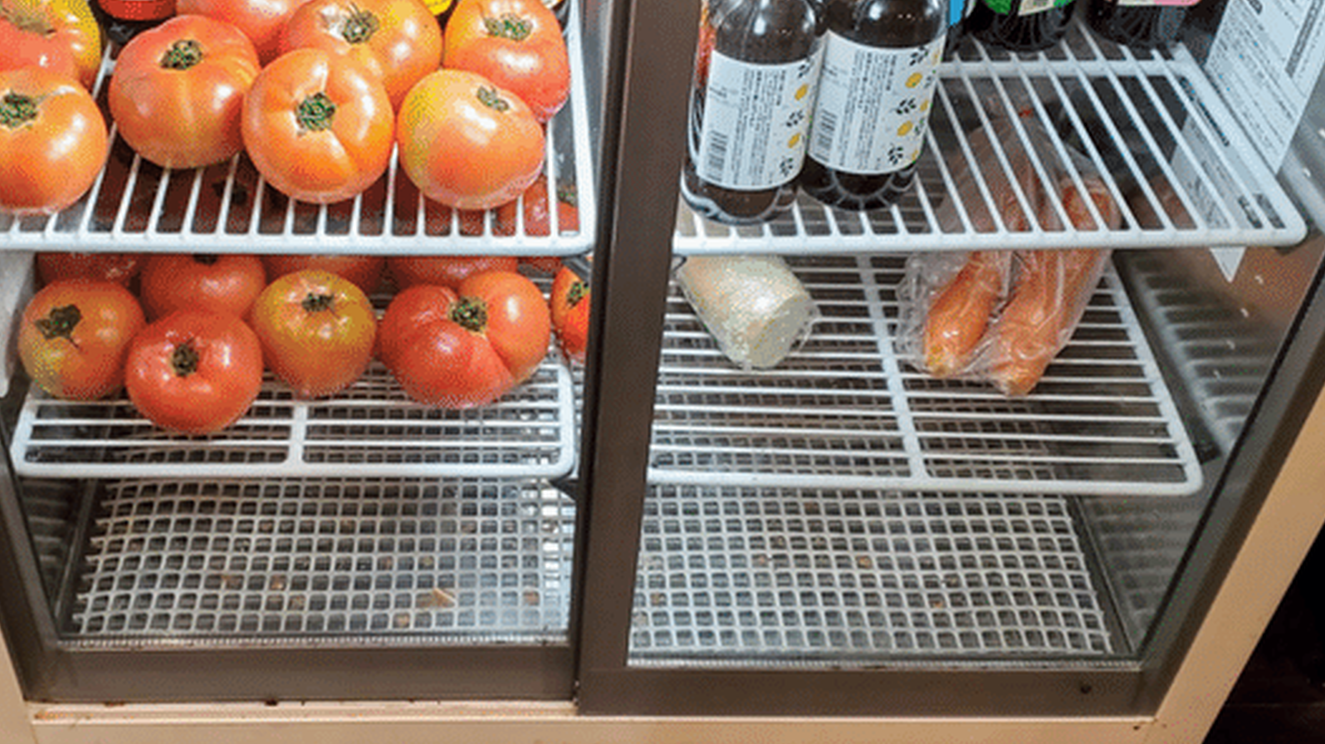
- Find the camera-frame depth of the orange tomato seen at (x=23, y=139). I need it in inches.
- 44.4 inches
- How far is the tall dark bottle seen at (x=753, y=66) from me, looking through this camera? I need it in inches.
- 45.0 inches
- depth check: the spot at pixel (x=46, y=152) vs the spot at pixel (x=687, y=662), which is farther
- The spot at pixel (x=687, y=662)
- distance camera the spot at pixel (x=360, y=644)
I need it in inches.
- 52.4 inches
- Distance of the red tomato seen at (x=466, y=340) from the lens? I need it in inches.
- 51.3 inches
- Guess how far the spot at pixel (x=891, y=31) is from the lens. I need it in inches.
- 45.6 inches
